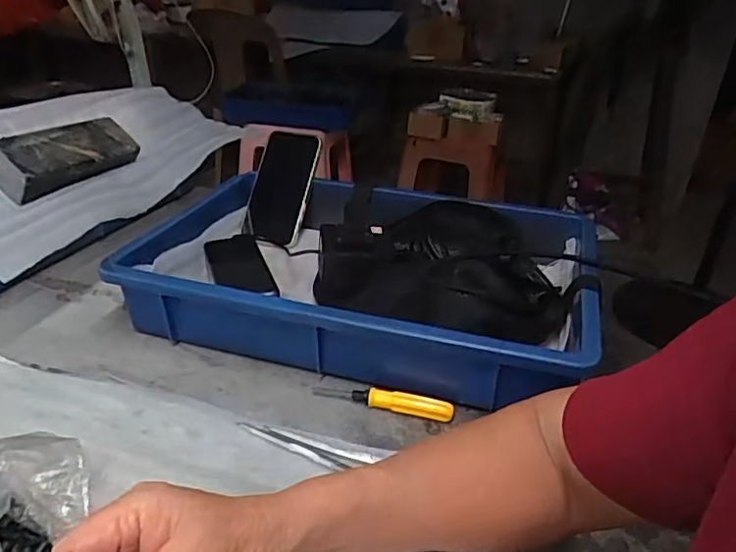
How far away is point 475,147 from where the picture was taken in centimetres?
173.1

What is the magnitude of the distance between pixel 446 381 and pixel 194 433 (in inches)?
7.80

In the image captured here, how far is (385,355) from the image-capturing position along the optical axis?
46.4 cm

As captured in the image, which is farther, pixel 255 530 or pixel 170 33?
pixel 170 33

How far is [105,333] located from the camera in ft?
1.842

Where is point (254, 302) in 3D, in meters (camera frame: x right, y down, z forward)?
(-0.092, 0.021, 0.469)

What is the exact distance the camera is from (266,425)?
0.450 metres

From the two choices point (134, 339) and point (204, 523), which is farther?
point (134, 339)

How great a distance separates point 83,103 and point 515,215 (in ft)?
1.873

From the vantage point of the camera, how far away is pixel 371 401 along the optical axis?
473 millimetres

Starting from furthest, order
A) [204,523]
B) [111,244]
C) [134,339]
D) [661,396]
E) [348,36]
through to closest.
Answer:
[348,36] > [111,244] > [134,339] > [661,396] > [204,523]

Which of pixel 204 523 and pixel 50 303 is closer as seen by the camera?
pixel 204 523

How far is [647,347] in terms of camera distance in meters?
1.650

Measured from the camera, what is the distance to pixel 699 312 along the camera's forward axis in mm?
1746

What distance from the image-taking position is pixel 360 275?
0.578 m

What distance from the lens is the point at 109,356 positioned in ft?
1.732

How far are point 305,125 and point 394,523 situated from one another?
1621 mm

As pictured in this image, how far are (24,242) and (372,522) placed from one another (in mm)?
413

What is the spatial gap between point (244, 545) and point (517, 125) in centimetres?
172.4

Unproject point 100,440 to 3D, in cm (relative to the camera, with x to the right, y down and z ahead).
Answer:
(-19.1, 11.8, 41.2)

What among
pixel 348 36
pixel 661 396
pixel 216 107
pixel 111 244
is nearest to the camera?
pixel 661 396

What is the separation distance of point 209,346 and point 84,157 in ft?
0.951

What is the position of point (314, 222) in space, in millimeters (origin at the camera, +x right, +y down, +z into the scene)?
(-67, -67, 726)
